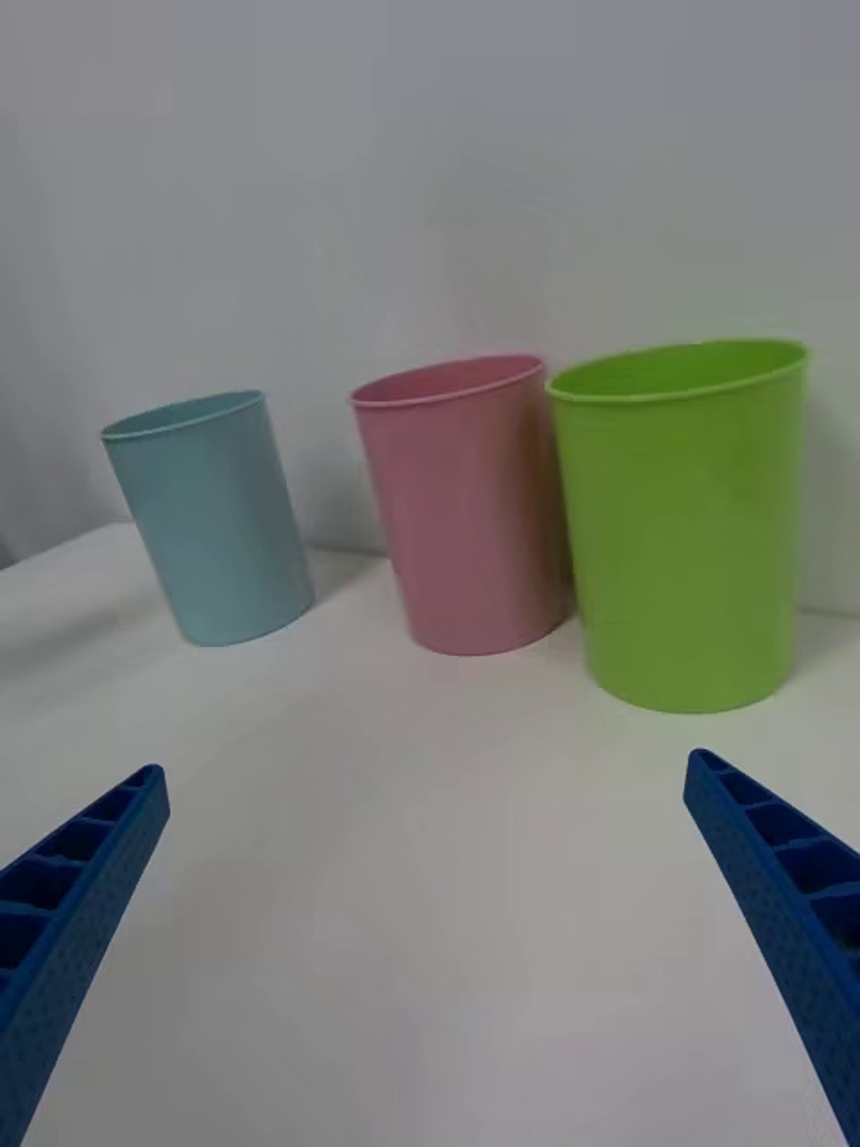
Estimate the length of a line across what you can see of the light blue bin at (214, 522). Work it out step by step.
True size: about 14.0 cm
Edges: (144, 540), (289, 500)
Size in pixels = sqrt((289 - 144)^2 + (540 - 500)^2) = 150 px
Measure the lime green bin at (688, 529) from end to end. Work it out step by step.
True size: about 25.8 cm
Edges: (676, 344), (709, 712)
Size in pixels = sqrt((709 - 676)^2 + (712 - 344)^2) = 369 px
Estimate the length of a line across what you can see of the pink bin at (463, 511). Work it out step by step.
True size: about 25.5 cm
Edges: (444, 362), (486, 655)
Size in pixels = sqrt((486 - 444)^2 + (655 - 362)^2) = 296 px
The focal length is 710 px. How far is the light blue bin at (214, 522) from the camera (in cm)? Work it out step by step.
Distance from the camera = focal length * true size / size in pixels = 710 * 14.0 / 150 = 66.3 cm
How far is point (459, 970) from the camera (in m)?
0.344
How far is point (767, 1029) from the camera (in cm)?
29.6
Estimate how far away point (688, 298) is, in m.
0.488
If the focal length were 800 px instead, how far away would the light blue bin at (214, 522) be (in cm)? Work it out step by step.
Distance from the camera = focal length * true size / size in pixels = 800 * 14.0 / 150 = 74.7 cm
